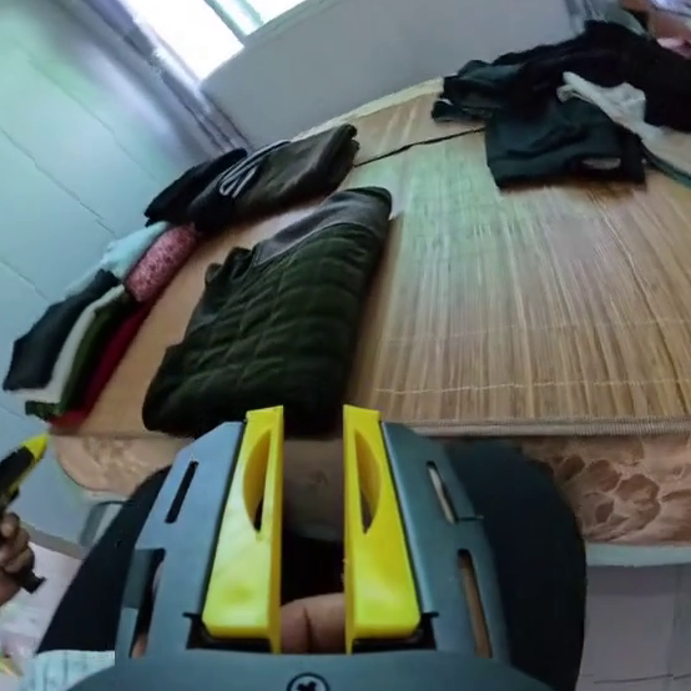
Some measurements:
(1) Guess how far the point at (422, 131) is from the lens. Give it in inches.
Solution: 38.8
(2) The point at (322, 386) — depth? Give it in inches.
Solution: 15.2
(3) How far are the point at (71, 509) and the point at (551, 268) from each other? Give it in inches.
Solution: 89.2
